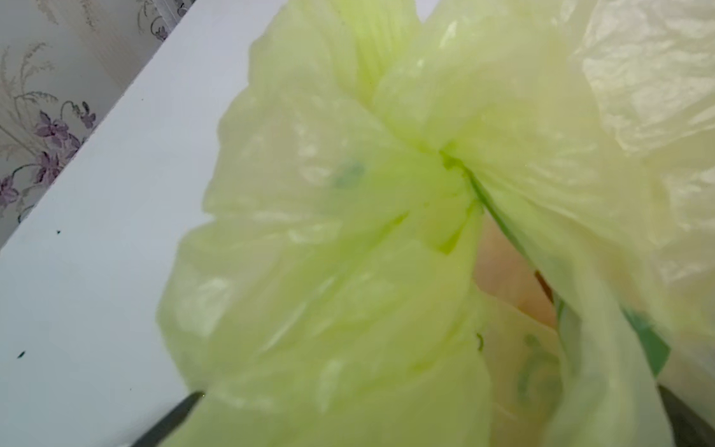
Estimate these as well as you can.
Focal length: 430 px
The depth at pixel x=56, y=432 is 20.9 cm.
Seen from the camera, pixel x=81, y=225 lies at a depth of 27.8 cm.
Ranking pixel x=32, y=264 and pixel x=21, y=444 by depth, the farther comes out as pixel x=32, y=264.
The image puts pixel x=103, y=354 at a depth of 22.5 cm.
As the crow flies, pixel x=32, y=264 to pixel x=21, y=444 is 9.6 cm.
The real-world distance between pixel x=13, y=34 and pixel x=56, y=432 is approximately 28.2 cm.
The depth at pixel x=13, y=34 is 34.7 cm.
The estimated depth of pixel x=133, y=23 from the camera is 44.1 cm.
